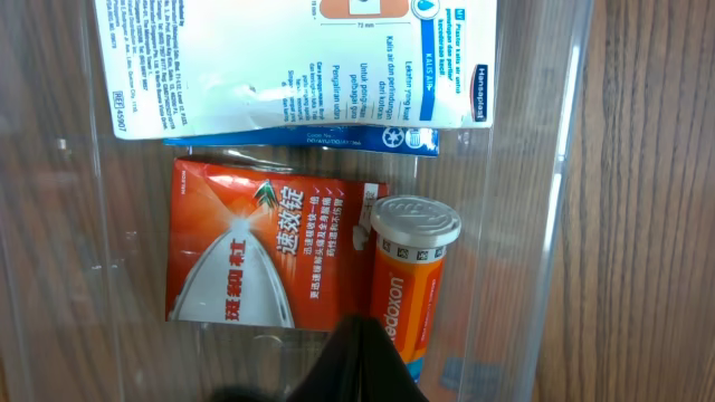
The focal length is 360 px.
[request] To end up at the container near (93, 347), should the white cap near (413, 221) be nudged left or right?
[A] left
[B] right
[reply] [A]
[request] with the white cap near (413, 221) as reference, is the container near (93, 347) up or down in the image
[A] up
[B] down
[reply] [B]
